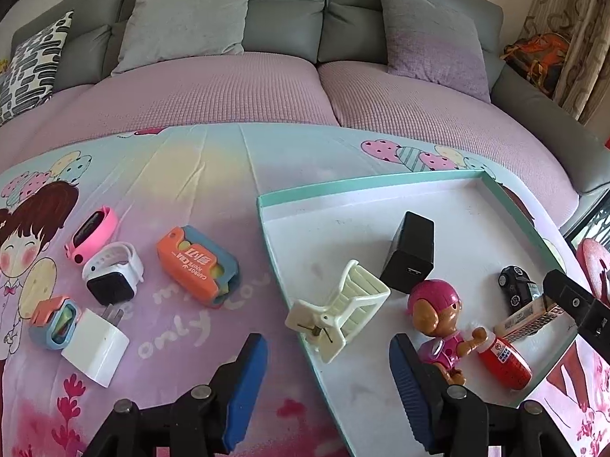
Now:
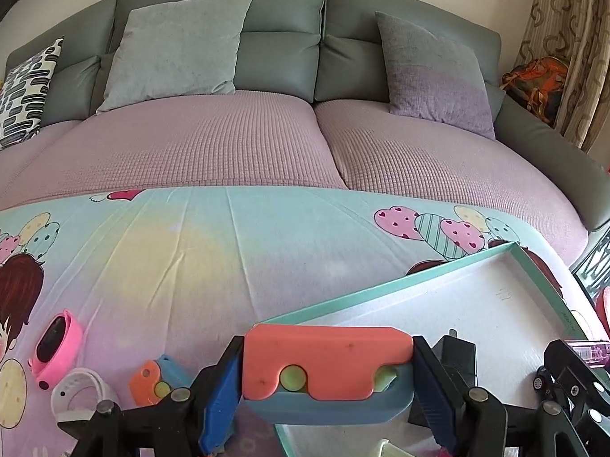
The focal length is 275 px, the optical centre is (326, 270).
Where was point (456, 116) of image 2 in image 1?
[452, 79]
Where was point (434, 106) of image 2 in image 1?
[429, 68]
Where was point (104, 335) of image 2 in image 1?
[136, 222]
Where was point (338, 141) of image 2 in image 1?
[337, 94]
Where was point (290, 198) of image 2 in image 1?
[292, 130]
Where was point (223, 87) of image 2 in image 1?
[233, 49]
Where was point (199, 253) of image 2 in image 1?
[217, 164]
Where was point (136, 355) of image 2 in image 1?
[162, 233]
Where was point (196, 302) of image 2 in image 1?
[214, 195]
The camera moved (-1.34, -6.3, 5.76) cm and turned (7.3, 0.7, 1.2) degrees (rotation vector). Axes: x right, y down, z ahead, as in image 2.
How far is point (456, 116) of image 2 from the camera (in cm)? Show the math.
In image 1: (452, 79)
Lens distortion: too large to triangulate
Estimated depth: about 65.7 cm
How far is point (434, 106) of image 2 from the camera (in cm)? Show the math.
In image 1: (429, 68)
Lens distortion: too large to triangulate
Estimated depth: about 62.9 cm
